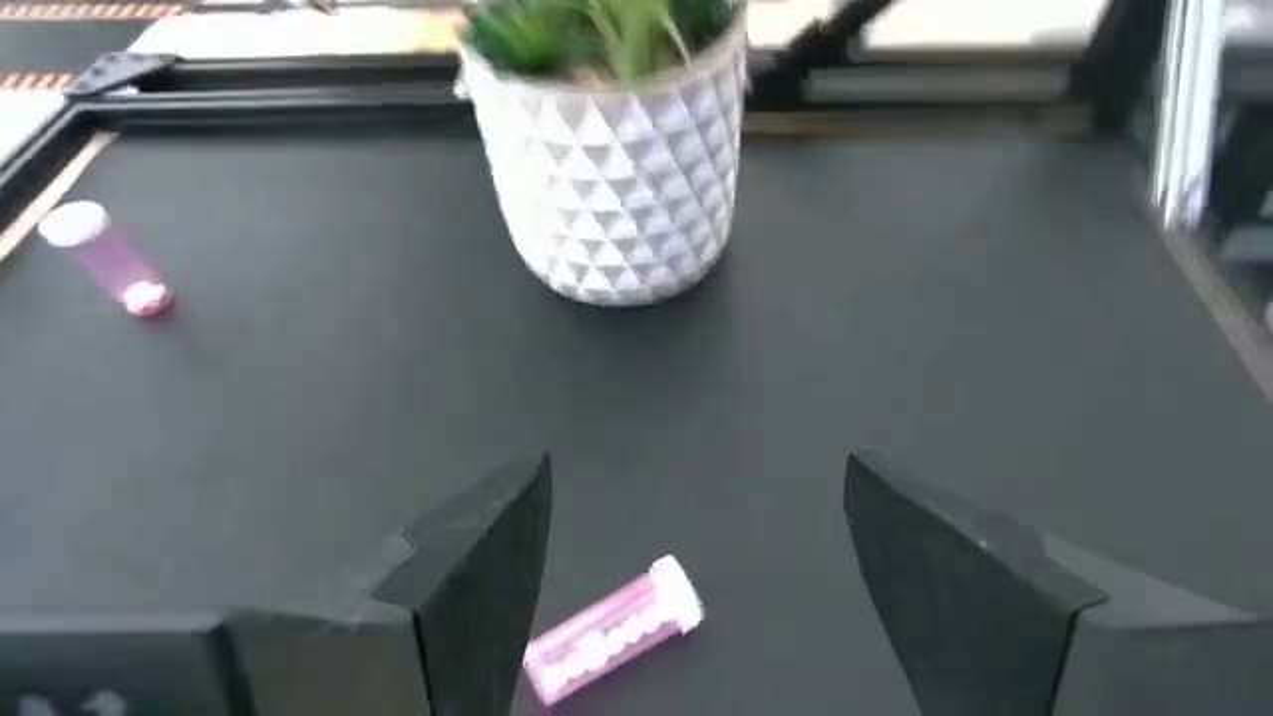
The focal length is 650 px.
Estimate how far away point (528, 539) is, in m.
0.089
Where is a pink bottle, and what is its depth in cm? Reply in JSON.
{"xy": [607, 635], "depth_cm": 23.6}
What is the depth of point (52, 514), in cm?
28.4
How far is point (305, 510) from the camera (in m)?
0.281
